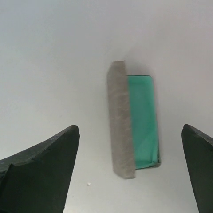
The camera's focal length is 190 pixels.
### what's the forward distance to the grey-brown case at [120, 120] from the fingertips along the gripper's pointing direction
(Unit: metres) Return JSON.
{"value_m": 0.065}

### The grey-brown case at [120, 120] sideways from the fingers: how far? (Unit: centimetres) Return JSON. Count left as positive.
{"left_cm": 1.4}

